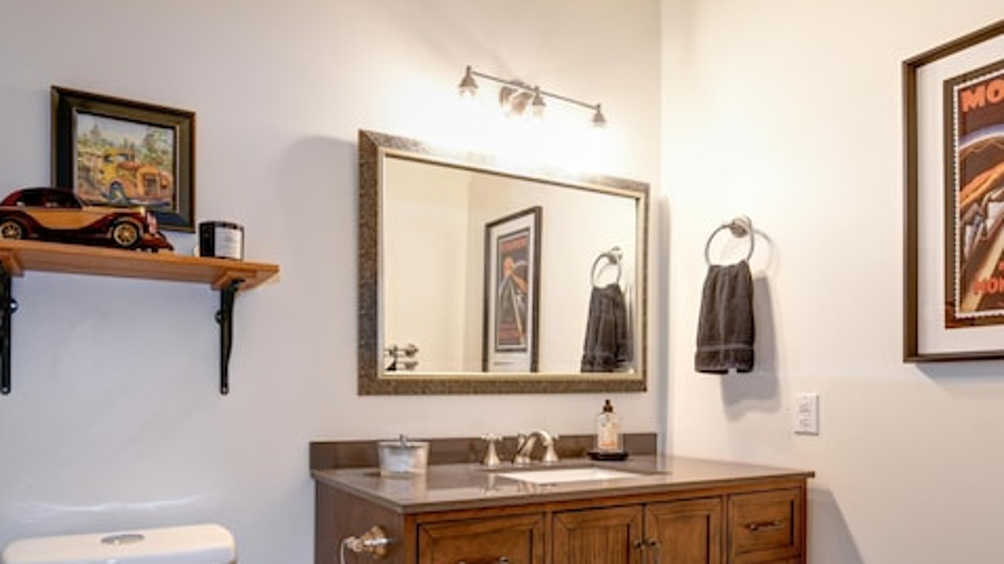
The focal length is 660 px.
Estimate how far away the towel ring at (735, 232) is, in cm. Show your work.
Edges: (703, 244), (755, 244)
Actual span ≈ 16.7 cm
Apparent span = 755 − 703 = 52 px
Distance = focal length × actual span ÷ apparent span = 660 × 16.7 ÷ 52 = 212.0 cm
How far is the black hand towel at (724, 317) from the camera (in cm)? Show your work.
Edges: (727, 264), (723, 375)
Actual span ≈ 34.3 cm
Apparent span = √((727 − 723)² + (375 − 264)²) = 111 px
Distance = focal length × actual span ÷ apparent span = 660 × 34.3 ÷ 111 = 203.9 cm
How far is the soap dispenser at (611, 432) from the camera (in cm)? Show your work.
Edges: (608, 398), (608, 460)
Actual span ≈ 20.1 cm
Apparent span = 460 − 398 = 62 px
Distance = focal length × actual span ÷ apparent span = 660 × 20.1 ÷ 62 = 214.0 cm
